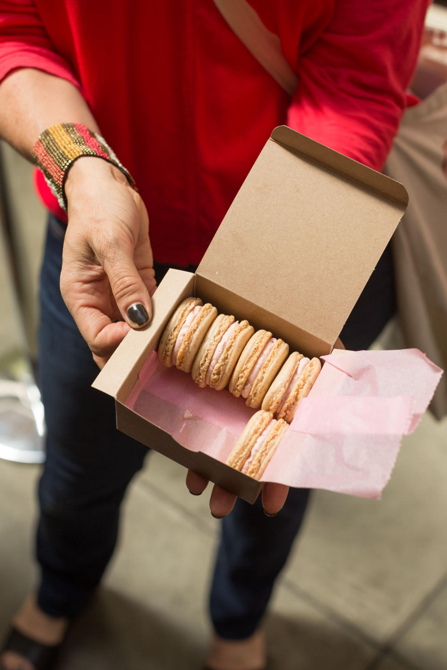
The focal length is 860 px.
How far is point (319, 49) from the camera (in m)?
0.559
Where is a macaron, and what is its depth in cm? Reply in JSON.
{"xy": [259, 367], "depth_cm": 52.8}
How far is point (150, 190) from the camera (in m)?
0.588
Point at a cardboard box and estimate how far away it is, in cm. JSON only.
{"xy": [273, 270], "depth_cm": 51.6}
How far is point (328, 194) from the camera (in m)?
0.513
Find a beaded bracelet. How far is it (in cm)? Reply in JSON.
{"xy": [69, 151], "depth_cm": 52.8}
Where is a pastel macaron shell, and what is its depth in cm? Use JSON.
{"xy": [209, 348], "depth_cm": 52.8}
